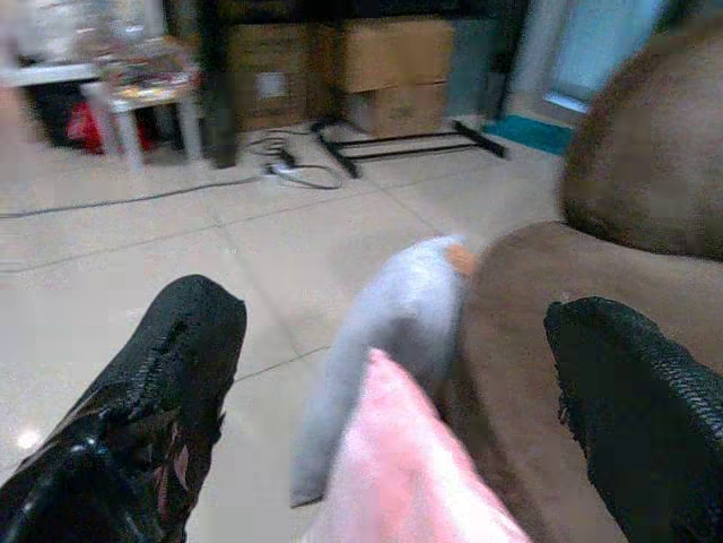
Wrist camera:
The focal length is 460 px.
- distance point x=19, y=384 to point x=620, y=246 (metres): 1.020
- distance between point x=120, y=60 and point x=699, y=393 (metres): 1.574
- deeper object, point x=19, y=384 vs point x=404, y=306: point x=19, y=384
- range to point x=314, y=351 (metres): 0.941
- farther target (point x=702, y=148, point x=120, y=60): point x=120, y=60
